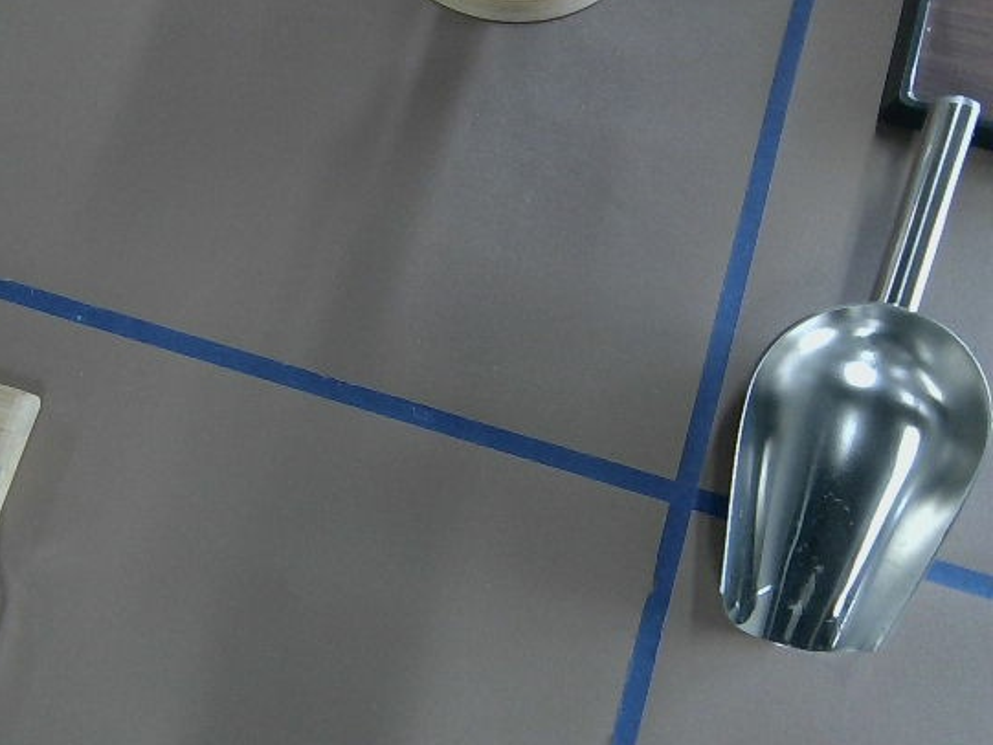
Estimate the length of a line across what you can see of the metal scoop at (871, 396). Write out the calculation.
Real size ≈ 23.9 cm
Edge pixels: (809, 648), (946, 98)
Apparent size = √((946 - 809)² + (648 - 98)²) = 567 px
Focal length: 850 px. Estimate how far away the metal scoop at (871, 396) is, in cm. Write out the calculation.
Distance from the camera = focal length × real size / apparent size = 850 × 23.9 / 567 = 35.8 cm
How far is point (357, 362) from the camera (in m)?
0.388
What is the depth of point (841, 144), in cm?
40.6
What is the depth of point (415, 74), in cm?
41.7
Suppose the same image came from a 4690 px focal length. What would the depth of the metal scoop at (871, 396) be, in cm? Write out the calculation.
Distance from the camera = focal length × real size / apparent size = 4690 × 23.9 / 567 = 197.7 cm
